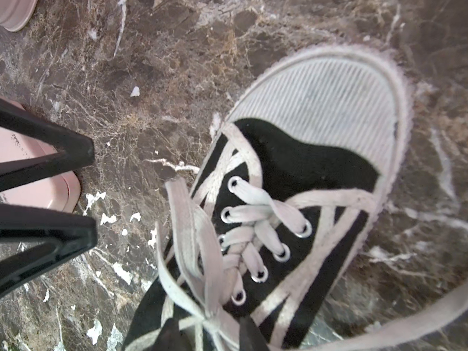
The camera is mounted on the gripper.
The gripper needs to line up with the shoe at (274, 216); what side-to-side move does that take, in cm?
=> About 3.3 cm to the right.
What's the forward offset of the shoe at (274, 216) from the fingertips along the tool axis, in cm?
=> 3.9 cm or so.
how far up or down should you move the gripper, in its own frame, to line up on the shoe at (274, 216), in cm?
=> Move the gripper 2.4 cm up.
